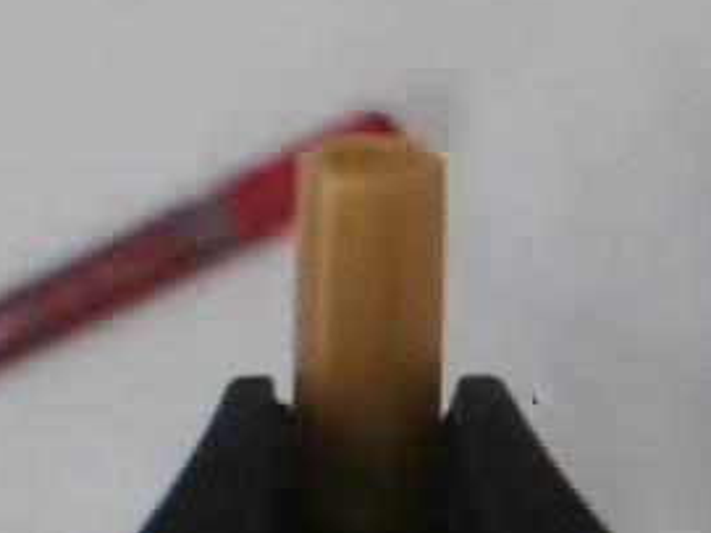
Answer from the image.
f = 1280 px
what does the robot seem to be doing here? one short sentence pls It seems to be holding a tan block upright in its gripper over a pale surface.
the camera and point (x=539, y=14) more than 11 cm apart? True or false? True
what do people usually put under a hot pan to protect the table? A trivet
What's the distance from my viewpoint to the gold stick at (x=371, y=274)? 10.4 cm
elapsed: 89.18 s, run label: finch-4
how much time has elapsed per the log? 89.18 s
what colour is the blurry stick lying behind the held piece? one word Red
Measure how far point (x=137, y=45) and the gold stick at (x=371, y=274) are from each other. 17.1 cm
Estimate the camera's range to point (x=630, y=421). 22.9 cm
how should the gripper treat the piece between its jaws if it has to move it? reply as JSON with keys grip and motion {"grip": "firm and steady, without crushing", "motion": "slow and smooth, clear of the stick nearby"}
